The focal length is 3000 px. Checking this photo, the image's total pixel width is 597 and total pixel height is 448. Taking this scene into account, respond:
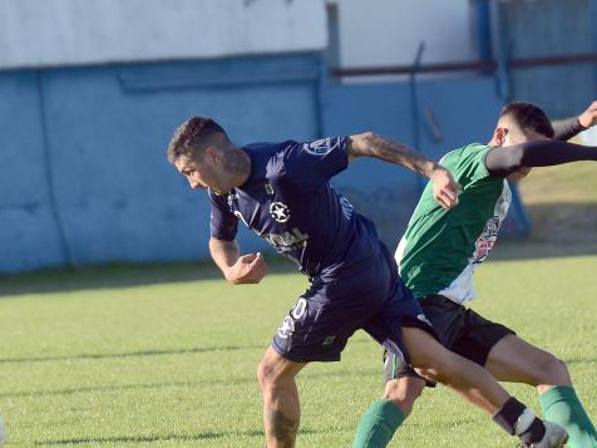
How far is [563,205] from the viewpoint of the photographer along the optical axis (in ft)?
179

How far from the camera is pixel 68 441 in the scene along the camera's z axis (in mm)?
17177

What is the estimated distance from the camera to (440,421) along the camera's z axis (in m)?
17.0

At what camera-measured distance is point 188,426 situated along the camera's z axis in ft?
58.3

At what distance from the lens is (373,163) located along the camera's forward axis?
165ft

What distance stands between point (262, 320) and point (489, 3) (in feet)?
146

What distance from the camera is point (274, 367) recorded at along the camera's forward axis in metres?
12.7

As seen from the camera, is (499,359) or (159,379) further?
(159,379)

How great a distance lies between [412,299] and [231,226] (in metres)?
0.92

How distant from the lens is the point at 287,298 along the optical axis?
119 ft

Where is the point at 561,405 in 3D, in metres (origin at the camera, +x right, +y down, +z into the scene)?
(1.17, 0.81, 13.30)

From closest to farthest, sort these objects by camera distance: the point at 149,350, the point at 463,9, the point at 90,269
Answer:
the point at 149,350, the point at 90,269, the point at 463,9

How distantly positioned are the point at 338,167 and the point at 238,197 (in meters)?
0.60

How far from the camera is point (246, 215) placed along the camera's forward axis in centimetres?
1262

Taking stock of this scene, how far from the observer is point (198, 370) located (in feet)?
76.5

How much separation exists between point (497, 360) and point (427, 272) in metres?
0.54

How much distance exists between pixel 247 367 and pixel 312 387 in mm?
2926

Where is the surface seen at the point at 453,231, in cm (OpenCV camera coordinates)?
(70, 3, 1365)

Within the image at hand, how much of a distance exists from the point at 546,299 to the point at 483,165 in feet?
62.5

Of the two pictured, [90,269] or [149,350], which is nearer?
[149,350]

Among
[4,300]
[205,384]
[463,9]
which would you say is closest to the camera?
[205,384]

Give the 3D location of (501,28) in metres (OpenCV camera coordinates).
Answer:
(4.88, -4.71, 72.26)

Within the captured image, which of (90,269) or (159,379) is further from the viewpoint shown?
(90,269)
